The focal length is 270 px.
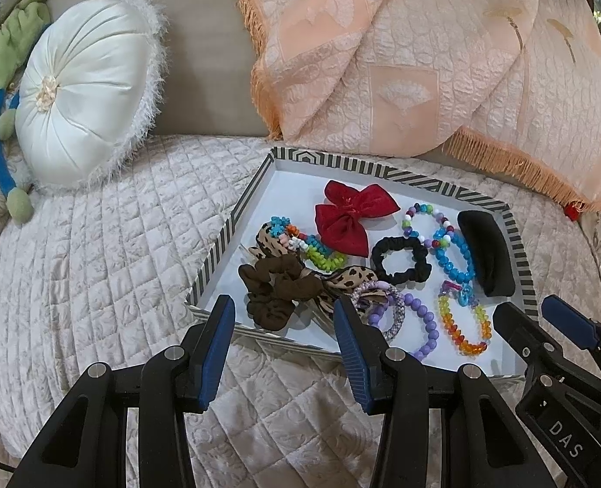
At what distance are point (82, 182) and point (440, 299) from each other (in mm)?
517

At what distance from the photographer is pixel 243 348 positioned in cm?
21.0

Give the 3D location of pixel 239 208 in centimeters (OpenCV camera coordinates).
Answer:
(-6.1, -3.6, 26.5)

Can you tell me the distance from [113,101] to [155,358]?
0.379 meters

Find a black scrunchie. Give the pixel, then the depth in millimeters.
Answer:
(401, 260), 264 millimeters

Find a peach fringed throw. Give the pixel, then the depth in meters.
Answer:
(416, 64), 0.277 meters

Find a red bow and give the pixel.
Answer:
(352, 212)

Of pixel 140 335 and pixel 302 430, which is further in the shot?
pixel 140 335

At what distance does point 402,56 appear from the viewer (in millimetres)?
278

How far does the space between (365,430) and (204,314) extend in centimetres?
15.9

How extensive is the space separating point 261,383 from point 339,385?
0.063m

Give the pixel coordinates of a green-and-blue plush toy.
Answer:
(3,64)

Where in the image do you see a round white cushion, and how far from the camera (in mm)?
(90, 99), 255 mm

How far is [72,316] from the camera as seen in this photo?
0.208 meters

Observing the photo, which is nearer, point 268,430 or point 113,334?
point 268,430

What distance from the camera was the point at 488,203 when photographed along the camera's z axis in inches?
11.32

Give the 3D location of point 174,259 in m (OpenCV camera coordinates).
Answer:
(-0.135, 0.017, 0.265)

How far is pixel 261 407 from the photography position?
18.0 centimetres

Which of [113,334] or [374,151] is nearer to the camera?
[113,334]

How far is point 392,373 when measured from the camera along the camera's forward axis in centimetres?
7.3

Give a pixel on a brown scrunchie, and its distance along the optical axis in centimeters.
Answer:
(273, 292), 20.5 centimeters

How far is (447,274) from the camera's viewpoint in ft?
0.833

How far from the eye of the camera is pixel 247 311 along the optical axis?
0.708 feet
